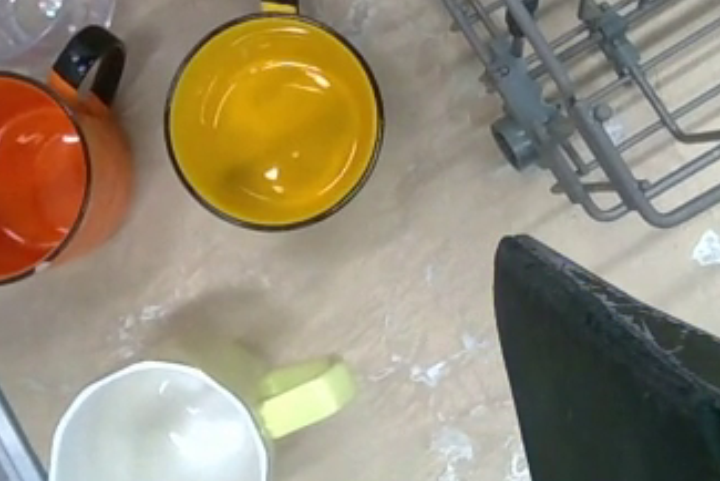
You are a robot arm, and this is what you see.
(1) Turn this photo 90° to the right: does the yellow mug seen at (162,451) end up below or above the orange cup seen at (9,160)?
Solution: below
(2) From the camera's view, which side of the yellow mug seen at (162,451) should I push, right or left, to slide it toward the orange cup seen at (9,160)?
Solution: right
